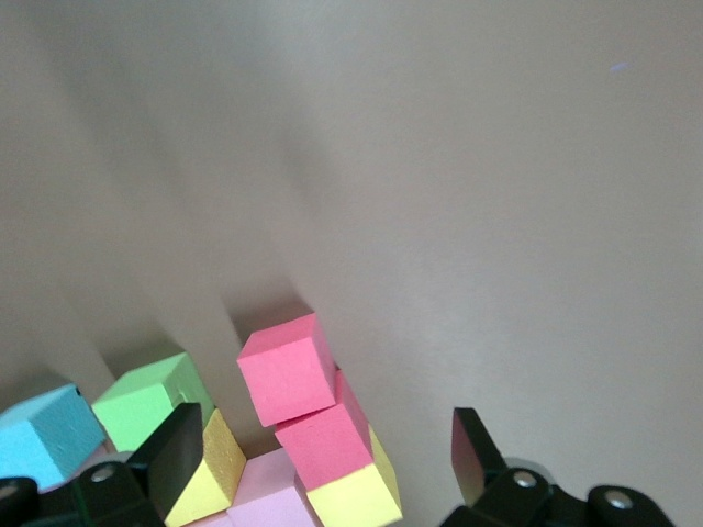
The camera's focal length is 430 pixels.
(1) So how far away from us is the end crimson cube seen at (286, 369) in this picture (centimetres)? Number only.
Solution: 31.1
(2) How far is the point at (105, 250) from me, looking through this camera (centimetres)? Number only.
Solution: 35.1
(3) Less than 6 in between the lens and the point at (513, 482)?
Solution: yes
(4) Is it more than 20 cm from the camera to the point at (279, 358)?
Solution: yes
